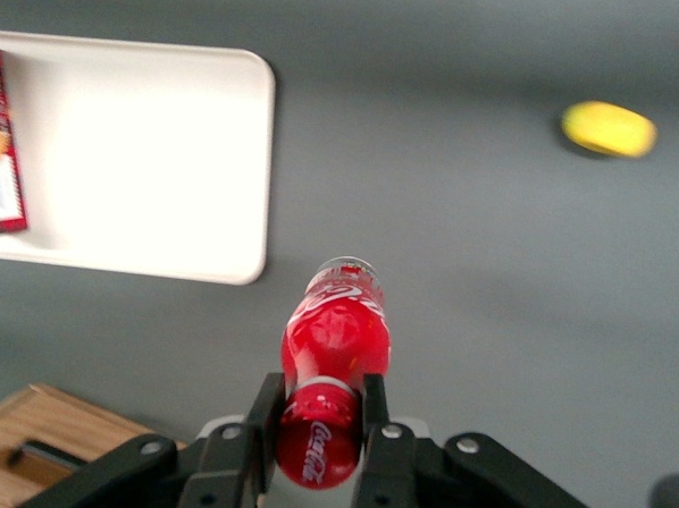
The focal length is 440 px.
[request] Give me the direct distance from the surface at (177, 252) to the surface at (470, 280). [m] Answer in a sentence.
[reply] Going straight from the surface at (177, 252) to the surface at (470, 280) covers 0.356 meters.
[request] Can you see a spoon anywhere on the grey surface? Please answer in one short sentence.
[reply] No, there is no spoon in view.
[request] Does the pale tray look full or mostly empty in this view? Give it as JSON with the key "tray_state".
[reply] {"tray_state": "mostly empty"}
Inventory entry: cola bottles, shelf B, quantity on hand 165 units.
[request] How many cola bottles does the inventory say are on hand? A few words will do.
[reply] 165 units on hand
[request] Give the 3D distance separating the surface at (342, 11) and the surface at (73, 379). [m] Answer in a sentence.
[reply] The distance separating the surface at (342, 11) and the surface at (73, 379) is roughly 0.573 meters.
[request] Tell me how far it is between the coke bottle at pixel (334, 350) and the surface at (495, 298). [m] Answer in a sentence.
[reply] The Euclidean distance from the coke bottle at pixel (334, 350) to the surface at (495, 298) measures 0.403 meters.
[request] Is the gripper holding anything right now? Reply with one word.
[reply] Yes
